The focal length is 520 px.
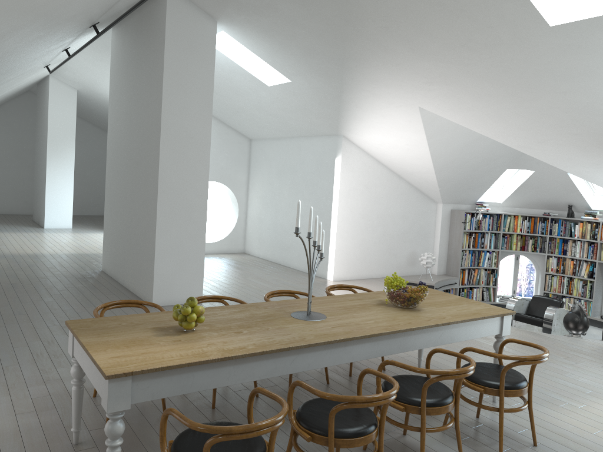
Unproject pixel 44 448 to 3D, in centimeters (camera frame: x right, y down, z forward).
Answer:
(-162, 150, 329)

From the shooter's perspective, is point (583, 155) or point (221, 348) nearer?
point (221, 348)

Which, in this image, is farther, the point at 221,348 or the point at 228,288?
the point at 228,288

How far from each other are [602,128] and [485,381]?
3570mm

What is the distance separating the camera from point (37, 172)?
15.4m

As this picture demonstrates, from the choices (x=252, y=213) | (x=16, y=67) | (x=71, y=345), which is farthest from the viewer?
(x=252, y=213)

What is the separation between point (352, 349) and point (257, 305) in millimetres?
936

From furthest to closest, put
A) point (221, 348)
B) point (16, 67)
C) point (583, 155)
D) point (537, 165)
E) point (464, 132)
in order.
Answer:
1. point (537, 165)
2. point (464, 132)
3. point (16, 67)
4. point (583, 155)
5. point (221, 348)

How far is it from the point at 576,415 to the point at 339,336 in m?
2.38

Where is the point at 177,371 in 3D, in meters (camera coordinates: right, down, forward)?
(-0.66, 0.85, 2.76)

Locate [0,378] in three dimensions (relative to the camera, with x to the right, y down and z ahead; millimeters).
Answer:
(-2478, 1389, 4303)

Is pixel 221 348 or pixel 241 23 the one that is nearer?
pixel 221 348

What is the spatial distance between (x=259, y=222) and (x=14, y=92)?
25.2 ft

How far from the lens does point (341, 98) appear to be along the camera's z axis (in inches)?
305

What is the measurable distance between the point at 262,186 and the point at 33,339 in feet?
22.1

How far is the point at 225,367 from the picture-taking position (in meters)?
2.92

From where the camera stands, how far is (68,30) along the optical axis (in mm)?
5828

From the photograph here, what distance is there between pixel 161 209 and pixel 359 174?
4.01m

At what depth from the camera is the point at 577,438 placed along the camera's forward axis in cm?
390

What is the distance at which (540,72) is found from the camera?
5199mm

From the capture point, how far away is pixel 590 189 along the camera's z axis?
33.6ft

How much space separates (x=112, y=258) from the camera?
8476 millimetres

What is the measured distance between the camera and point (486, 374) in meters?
3.73
